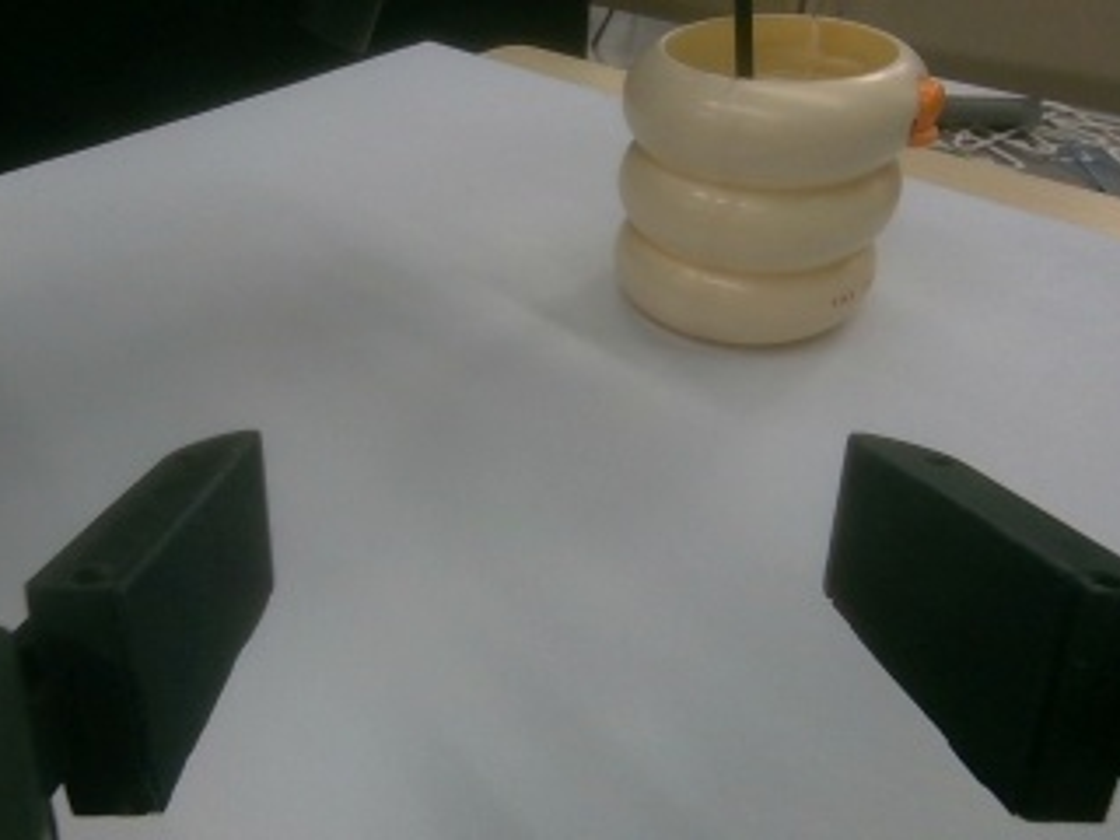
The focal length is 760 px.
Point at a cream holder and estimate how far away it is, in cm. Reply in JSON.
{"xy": [761, 180], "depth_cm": 24.6}
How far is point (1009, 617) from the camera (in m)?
0.073
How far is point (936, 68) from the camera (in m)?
1.093
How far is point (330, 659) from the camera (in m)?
0.205
